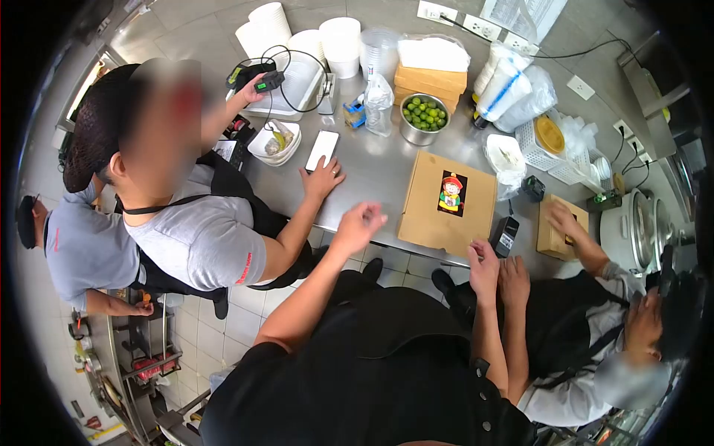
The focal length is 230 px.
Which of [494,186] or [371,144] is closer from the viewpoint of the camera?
[494,186]

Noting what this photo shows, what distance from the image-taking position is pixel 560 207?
518 millimetres

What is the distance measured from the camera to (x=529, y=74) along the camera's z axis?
45.2cm

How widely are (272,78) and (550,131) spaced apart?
0.935 meters

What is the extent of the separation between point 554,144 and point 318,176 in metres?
0.830

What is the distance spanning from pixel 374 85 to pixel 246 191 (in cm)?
45.7

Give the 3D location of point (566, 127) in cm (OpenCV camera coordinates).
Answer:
(80.6, -39.5, 58.3)

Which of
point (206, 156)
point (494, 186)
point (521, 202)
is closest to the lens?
point (206, 156)

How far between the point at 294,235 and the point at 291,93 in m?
0.470

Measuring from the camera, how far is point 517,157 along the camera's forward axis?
2.197 ft

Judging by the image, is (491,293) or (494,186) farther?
(494,186)

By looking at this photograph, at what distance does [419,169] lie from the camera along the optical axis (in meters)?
0.628

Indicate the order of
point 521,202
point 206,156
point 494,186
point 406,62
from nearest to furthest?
point 206,156
point 406,62
point 494,186
point 521,202

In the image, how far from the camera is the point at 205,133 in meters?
0.441

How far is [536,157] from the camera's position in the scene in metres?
0.648

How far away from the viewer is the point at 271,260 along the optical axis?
0.468 metres

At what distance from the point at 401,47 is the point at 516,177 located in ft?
1.841

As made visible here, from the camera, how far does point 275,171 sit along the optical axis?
2.405 feet

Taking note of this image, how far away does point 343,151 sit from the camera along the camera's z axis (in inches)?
30.09

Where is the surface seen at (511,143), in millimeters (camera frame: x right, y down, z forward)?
(534, -300, 673)

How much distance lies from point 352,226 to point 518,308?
48.2 centimetres

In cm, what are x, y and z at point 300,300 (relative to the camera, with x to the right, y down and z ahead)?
(-12.3, 14.2, 40.2)
